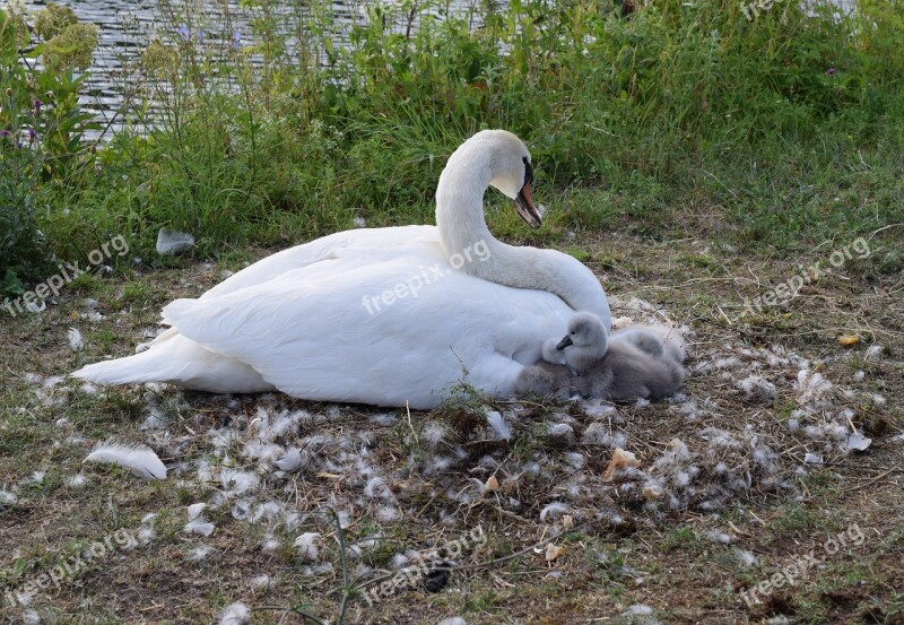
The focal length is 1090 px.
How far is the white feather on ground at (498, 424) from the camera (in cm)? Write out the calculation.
Edge pixels: (489, 411), (507, 440)
Real size ≈ 14.0 cm
Size in the image = √((507 - 489)² + (440 - 411)²) = 34 px
Depth = focal length · real size / size in the image = 1090 · 14.0 / 34 = 448.8 cm
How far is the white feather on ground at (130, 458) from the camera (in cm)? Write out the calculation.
Edge pixels: (88, 454), (167, 475)
Real size ≈ 32.8 cm
Size in the image = √((167 - 88)² + (475 - 454)²) = 82 px
Depth = focal length · real size / size in the image = 1090 · 32.8 / 82 = 436.0 cm
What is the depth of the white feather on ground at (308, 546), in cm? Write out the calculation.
Edge pixels: (307, 532), (307, 559)
Real size ≈ 9.6 cm
Size in the image = 559 - 532 = 27 px
Depth = focal length · real size / size in the image = 1090 · 9.6 / 27 = 387.6 cm
